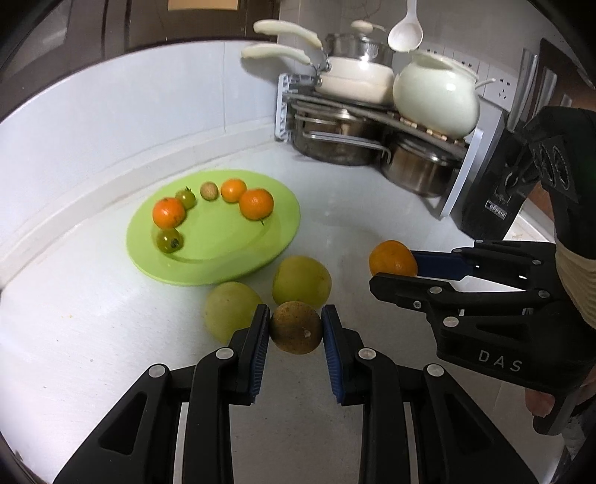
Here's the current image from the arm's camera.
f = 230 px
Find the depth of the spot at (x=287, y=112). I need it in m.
Depth: 0.442 meters.

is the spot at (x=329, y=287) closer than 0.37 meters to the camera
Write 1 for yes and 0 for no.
1

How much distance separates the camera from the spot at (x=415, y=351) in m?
That's 0.176 meters.

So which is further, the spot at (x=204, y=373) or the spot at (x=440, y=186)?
The spot at (x=440, y=186) sits farther back.

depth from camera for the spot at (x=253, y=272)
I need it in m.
About 0.226 meters from the camera.

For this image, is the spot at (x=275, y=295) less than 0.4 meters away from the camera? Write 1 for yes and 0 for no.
1

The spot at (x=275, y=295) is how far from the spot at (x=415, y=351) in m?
Approximately 0.139 meters.

